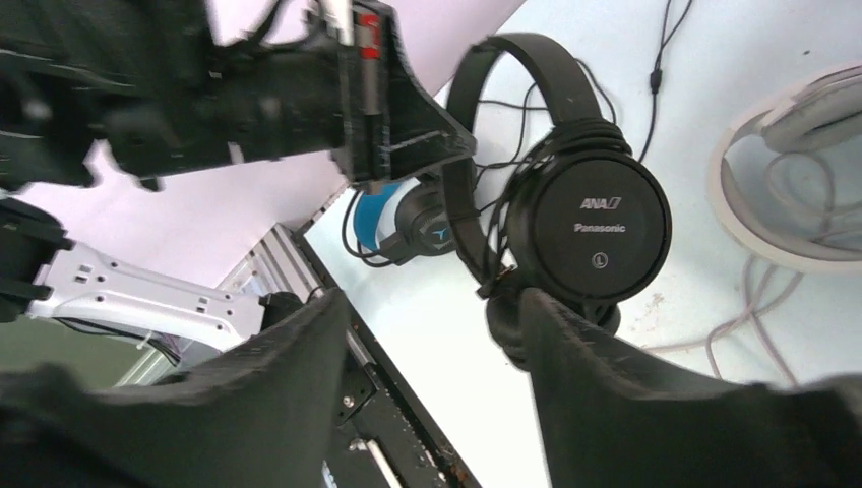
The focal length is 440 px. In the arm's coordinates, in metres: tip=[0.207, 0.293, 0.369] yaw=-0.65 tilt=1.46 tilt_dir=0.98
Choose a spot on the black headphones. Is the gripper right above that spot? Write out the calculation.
Black headphones: at (585, 226)
Where the gripper would land: (612, 436)
Error right in the image ≈ 0.048 m (measured in the arm's xy plane; from this camera angle, the point appears left of the landing spot)
Error up in the image ≈ 0.043 m
Image right, in the arm's axes = (cos(yaw), sin(yaw)) = (cos(-0.65), sin(-0.65)) = (0.796, -0.605)
Image up, in the arm's axes = (-sin(yaw), cos(yaw)) = (0.605, 0.796)
Move = error right · image right + error up · image up = 0.048 · (0.796, -0.605) + 0.043 · (0.605, 0.796) = (0.064, 0.005) m
Goal = tip + move = (0.207, 0.293) + (0.064, 0.005) = (0.271, 0.298) m
Distance to move = √(0.064² + 0.005²) = 0.064 m
Lined up (within 0.02 m)? 0.064 ≥ 0.02, so no
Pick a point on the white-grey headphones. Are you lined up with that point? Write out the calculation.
White-grey headphones: at (806, 121)
Where the gripper would land: (612, 436)
Error right in the image ≈ 0.227 m
Error up in the image ≈ 0.233 m
Image right, in the arm's axes = (cos(yaw), sin(yaw)) = (cos(-0.65), sin(-0.65)) = (0.796, -0.605)
Image up, in the arm's axes = (-sin(yaw), cos(yaw)) = (0.605, 0.796)
Move = error right · image right + error up · image up = 0.227 · (0.796, -0.605) + 0.233 · (0.605, 0.796) = (0.322, 0.048) m
Goal = tip + move = (0.207, 0.293) + (0.322, 0.048) = (0.529, 0.341) m
Distance to move = √(0.322² + 0.048²) = 0.326 m
Lined up (within 0.02 m)? 0.326 ≥ 0.02, so no
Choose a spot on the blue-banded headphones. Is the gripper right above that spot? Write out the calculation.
Blue-banded headphones: at (420, 238)
Where the gripper would land: (612, 436)
Error right in the image ≈ -0.171 m
Error up in the image ≈ 0.233 m
Image right, in the arm's axes = (cos(yaw), sin(yaw)) = (cos(-0.65), sin(-0.65)) = (0.796, -0.605)
Image up, in the arm's axes = (-sin(yaw), cos(yaw)) = (0.605, 0.796)
Move = error right · image right + error up · image up = -0.171 · (0.796, -0.605) + 0.233 · (0.605, 0.796) = (0.005, 0.289) m
Goal = tip + move = (0.207, 0.293) + (0.005, 0.289) = (0.212, 0.582) m
Distance to move = √(0.005² + 0.289²) = 0.289 m
Lined up (within 0.02 m)? 0.289 ≥ 0.02, so no
